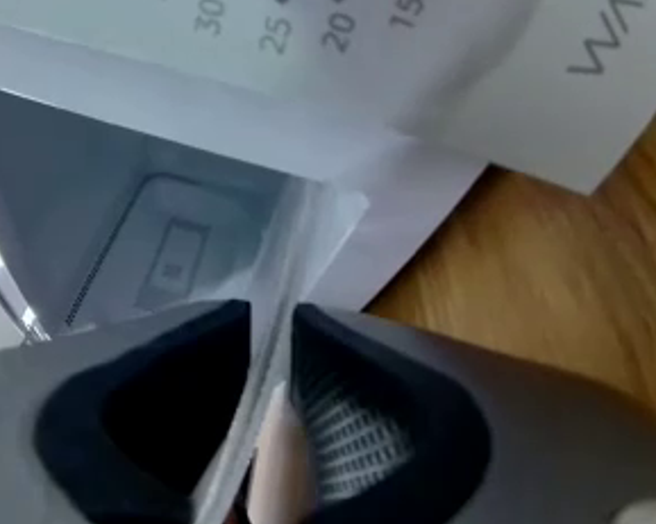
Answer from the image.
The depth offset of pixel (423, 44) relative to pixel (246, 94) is -4.1 centimeters.
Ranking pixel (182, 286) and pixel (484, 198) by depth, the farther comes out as pixel (182, 286).
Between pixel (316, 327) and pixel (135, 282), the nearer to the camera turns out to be pixel (316, 327).
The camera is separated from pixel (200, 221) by 47.4 centimeters.
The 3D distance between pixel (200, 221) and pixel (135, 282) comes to 13.0 centimeters.
